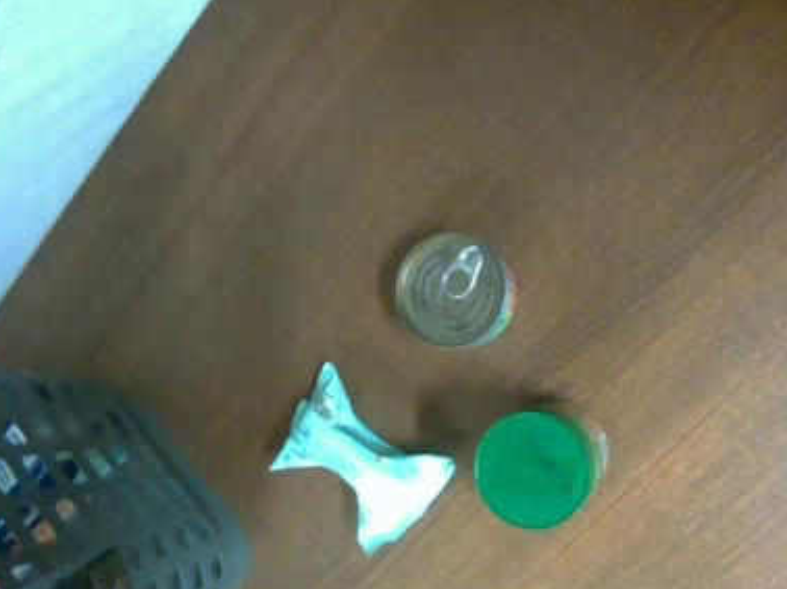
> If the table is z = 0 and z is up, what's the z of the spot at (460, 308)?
3.1 cm
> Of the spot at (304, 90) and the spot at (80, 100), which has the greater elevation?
the spot at (80, 100)
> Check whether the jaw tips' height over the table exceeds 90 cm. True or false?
false
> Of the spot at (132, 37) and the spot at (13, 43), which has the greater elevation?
the spot at (13, 43)
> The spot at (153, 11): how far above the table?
3.6 cm
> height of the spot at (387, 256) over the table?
0.0 cm
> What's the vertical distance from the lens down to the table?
44.9 cm
